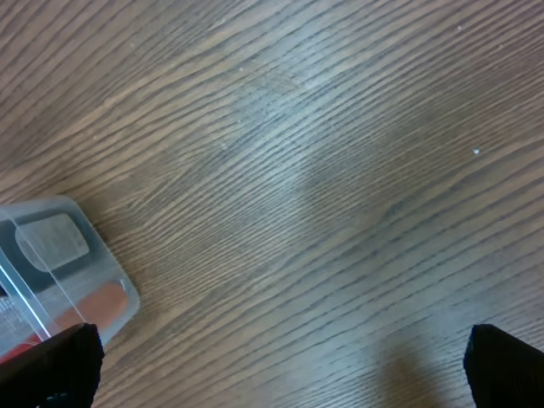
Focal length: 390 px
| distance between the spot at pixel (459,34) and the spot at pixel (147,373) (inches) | 13.7 |
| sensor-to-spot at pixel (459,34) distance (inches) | 9.3 |
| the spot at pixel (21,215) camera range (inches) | 9.9 |
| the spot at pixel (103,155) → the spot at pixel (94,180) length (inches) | 0.9 |
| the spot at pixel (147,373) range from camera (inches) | 13.0 |
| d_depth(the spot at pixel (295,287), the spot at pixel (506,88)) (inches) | 2.1 |
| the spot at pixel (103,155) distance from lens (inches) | 11.6 |
